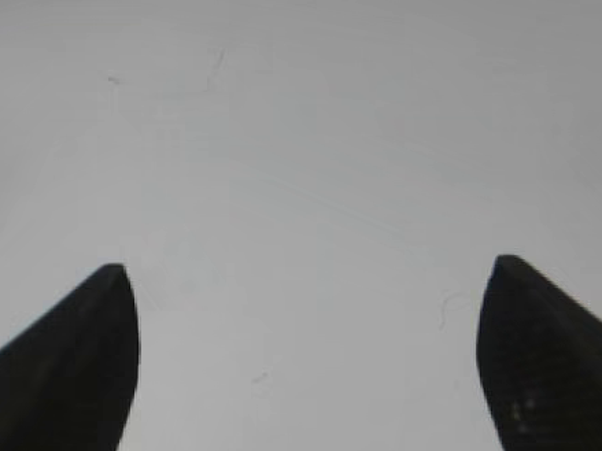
**Question:** At what distance from the camera does point [174, 52] appear? [inches]
**Answer:** 18.0

**Question:** Say which is more distant from the camera: point [40, 294] or point [446, 33].
**Answer:** point [446, 33]

**Question:** Work out how far point [174, 52] is from point [77, 195]. [inches]
**Answer:** 5.0

**Question:** Depth reading at point [428, 368]? [inches]
**Answer:** 13.2

**Question:** Depth estimate for point [270, 368], please. [inches]
**Answer:** 13.2

**Question:** I wonder if point [77, 195] is further away from the camera than point [543, 343]. (yes/no)
**Answer:** yes

**Question:** What is the direct line distance between point [428, 368] and point [270, 368]? [inches]
**Answer:** 3.0

